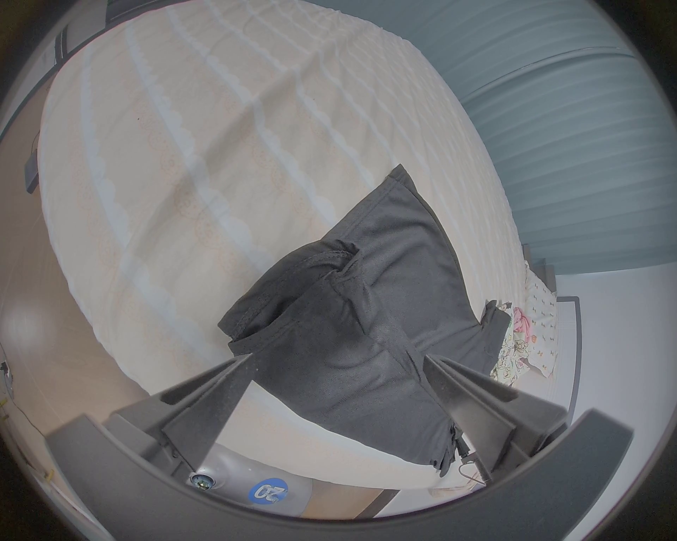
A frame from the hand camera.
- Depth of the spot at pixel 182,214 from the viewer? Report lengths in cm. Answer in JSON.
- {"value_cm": 10.5}
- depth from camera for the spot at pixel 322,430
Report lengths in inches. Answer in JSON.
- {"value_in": 5.7}
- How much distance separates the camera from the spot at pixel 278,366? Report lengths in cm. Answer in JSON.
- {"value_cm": 11.7}
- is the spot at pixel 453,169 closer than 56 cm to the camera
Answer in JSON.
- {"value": true}
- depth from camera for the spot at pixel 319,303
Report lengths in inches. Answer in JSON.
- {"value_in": 5.7}
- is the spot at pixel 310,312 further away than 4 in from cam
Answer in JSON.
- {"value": true}
